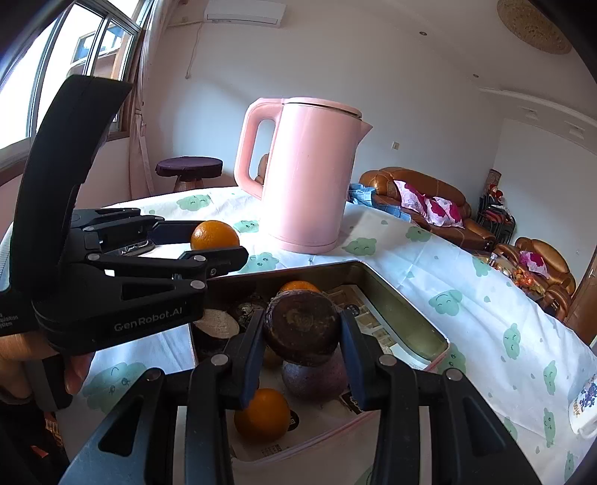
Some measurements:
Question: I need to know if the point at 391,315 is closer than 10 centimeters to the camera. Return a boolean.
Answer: False

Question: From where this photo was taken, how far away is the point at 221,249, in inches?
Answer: Maybe 6 inches.

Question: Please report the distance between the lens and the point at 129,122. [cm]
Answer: It's about 135 centimeters away.

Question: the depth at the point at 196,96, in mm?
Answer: The depth is 1685 millimeters.

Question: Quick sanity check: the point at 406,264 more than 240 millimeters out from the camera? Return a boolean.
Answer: True

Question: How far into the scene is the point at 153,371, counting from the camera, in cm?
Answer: Approximately 6 centimeters.

